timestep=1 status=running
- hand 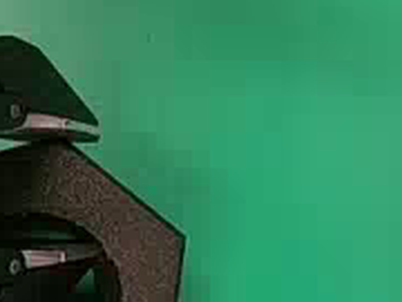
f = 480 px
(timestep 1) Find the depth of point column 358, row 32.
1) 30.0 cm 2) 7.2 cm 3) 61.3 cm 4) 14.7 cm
1) 30.0 cm
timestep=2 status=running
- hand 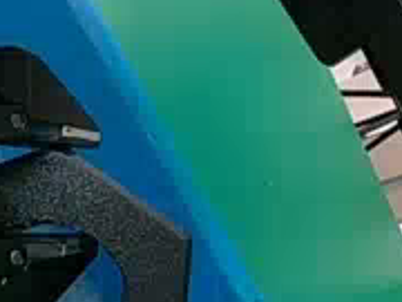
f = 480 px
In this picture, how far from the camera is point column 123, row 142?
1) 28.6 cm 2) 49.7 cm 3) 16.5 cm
1) 28.6 cm
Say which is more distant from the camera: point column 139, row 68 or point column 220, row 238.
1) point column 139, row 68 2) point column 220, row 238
1) point column 139, row 68
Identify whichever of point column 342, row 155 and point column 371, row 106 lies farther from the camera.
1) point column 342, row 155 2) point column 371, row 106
2) point column 371, row 106
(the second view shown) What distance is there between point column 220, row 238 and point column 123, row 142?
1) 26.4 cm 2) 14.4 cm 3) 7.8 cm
3) 7.8 cm
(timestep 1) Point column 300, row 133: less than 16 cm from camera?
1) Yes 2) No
2) No
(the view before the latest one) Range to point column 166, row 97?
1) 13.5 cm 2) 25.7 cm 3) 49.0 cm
2) 25.7 cm
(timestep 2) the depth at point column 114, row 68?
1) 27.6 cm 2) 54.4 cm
1) 27.6 cm
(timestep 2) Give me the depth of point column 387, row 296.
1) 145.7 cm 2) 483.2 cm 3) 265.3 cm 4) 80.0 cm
4) 80.0 cm
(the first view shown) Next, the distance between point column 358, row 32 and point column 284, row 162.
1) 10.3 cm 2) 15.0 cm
1) 10.3 cm
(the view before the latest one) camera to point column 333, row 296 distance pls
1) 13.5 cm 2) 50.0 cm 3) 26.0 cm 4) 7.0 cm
3) 26.0 cm
